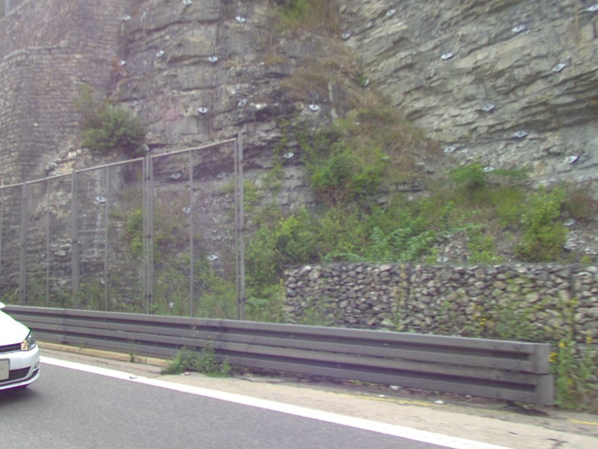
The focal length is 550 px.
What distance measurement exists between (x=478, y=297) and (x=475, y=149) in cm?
1003

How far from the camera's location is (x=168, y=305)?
39.2 ft

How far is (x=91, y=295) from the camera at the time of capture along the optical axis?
1274 cm

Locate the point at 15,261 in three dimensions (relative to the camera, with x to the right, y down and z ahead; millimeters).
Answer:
(-7925, 971, 14382)

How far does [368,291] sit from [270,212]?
7377 mm

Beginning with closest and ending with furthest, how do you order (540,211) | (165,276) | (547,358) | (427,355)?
(547,358) → (427,355) → (165,276) → (540,211)

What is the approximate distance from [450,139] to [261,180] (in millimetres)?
5656

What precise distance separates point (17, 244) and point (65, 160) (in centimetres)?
284

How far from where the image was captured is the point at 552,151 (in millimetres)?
15685

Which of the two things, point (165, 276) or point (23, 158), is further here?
point (23, 158)

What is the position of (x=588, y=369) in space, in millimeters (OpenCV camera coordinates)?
(3388, 1689, 7002)

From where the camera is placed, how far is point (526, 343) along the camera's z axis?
6.86 metres

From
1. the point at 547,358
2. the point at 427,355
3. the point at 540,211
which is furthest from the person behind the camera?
the point at 540,211

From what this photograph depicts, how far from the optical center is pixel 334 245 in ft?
46.0

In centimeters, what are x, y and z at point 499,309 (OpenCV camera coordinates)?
(259, 109, 761)

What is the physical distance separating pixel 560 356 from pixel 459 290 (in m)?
1.86

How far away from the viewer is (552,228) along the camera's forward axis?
1356 cm

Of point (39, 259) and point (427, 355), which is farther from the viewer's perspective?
point (39, 259)

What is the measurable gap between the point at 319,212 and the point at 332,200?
18.9 inches

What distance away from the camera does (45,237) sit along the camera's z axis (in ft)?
47.7

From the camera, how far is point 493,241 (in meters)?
13.2

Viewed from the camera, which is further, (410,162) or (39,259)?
(410,162)

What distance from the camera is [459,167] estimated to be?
16315 millimetres
